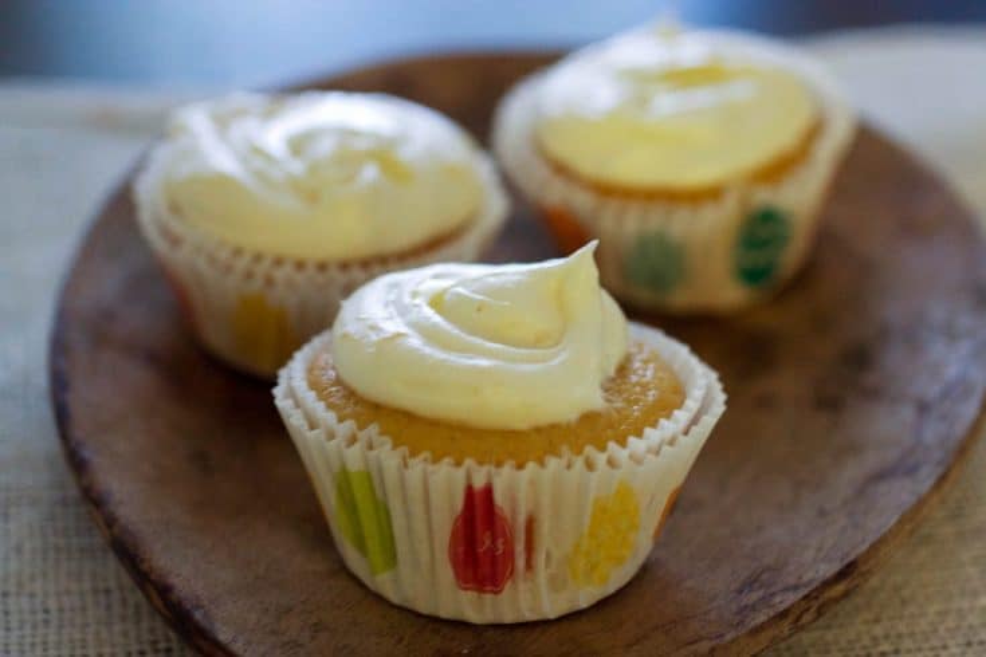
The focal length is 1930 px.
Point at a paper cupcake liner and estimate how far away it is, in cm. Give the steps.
Location: (495, 506)
Edge pixels: (326, 510), (672, 498)
Apparent size = sqrt((672 - 326)**2 + (510 - 498)**2) = 346 px
Actual size ~ 5.5 cm
Distance = focal length * actual size / apparent size = 1930 * 5.5 / 346 = 30.7 cm
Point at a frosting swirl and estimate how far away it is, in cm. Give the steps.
Location: (321, 172)
Edge pixels: (157, 161), (479, 183)
Apparent size = sqrt((479 - 157)**2 + (183 - 161)**2) = 323 px
Actual size ~ 6.3 cm
Distance = focal length * actual size / apparent size = 1930 * 6.3 / 323 = 37.6 cm
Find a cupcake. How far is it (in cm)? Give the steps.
Location: (495, 436)
Edge pixels: (286, 424), (704, 440)
Apparent size = sqrt((704 - 286)**2 + (440 - 424)**2) = 418 px
Actual size ~ 6.7 cm
Distance = focal length * actual size / apparent size = 1930 * 6.7 / 418 = 30.9 cm
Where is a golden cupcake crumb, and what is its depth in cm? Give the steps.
Location: (460, 443)
Edge pixels: (340, 419), (680, 405)
Apparent size = sqrt((680 - 340)**2 + (419 - 405)**2) = 340 px
Actual size ~ 5.4 cm
Distance = focal length * actual size / apparent size = 1930 * 5.4 / 340 = 30.7 cm
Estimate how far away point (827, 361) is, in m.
0.389
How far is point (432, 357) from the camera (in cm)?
30.2
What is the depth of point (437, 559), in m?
0.310
